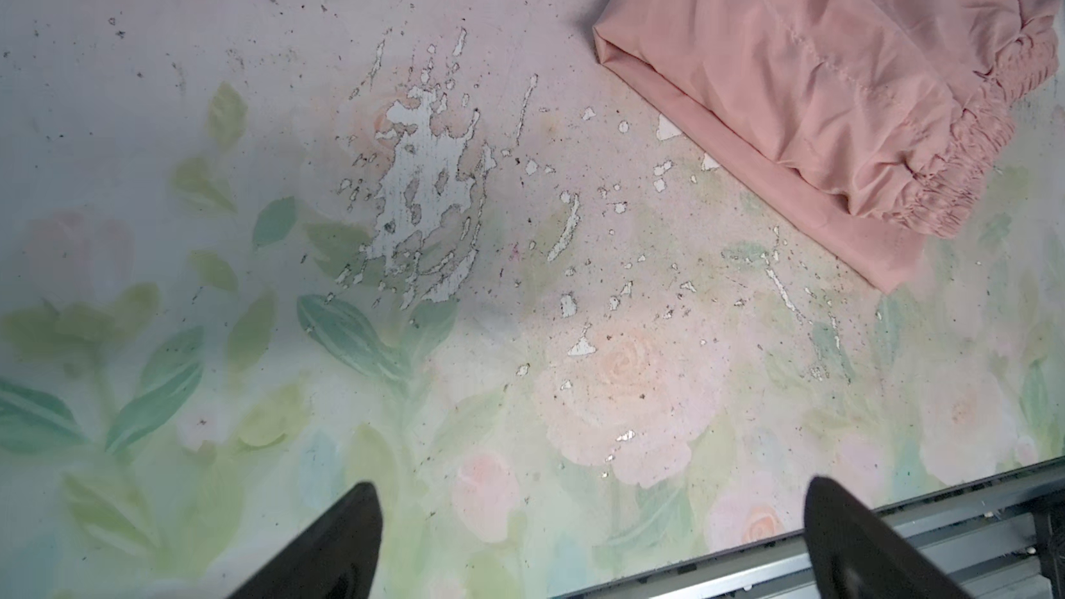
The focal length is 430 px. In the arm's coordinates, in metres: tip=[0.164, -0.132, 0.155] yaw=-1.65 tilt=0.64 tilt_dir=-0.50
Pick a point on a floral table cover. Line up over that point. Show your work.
Floral table cover: pixel (425, 176)
Spot straight below the gripper: (506, 376)
Offset right in the image: about -0.045 m
Offset up in the image: about 0.101 m
Image right, in the arm's axes = (cos(yaw), sin(yaw)) = (cos(-1.65), sin(-1.65)) = (-0.079, -0.997)
Image up, in the arm's axes = (-sin(yaw), cos(yaw)) = (0.997, -0.079)
Move = offset right * image right + offset up * image up = -0.045 * (-0.079, -0.997) + 0.101 * (0.997, -0.079) = (0.104, 0.037) m
Target = tip + move = (0.164, -0.132) + (0.104, 0.037) = (0.268, -0.095) m
Length of the move = sqrt(0.104^2 + 0.037^2) = 0.110 m
Lined up before the move (within 0.02 m)? 0.110 >= 0.02, so no
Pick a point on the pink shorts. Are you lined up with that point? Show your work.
Pink shorts: pixel (824, 49)
Spot straight below the gripper: (506, 376)
Offset right in the image: about 0.191 m
Offset up in the image: about 0.187 m
Image right, in the arm's axes = (cos(yaw), sin(yaw)) = (cos(-1.65), sin(-1.65)) = (-0.079, -0.997)
Image up, in the arm's axes = (-sin(yaw), cos(yaw)) = (0.997, -0.079)
Move = offset right * image right + offset up * image up = 0.191 * (-0.079, -0.997) + 0.187 * (0.997, -0.079) = (0.171, -0.205) m
Target = tip + move = (0.164, -0.132) + (0.171, -0.205) = (0.335, -0.337) m
Length of the move = sqrt(0.171^2 + (-0.205)^2) = 0.267 m
Lined up (within 0.02 m)? 0.267 >= 0.02, so no
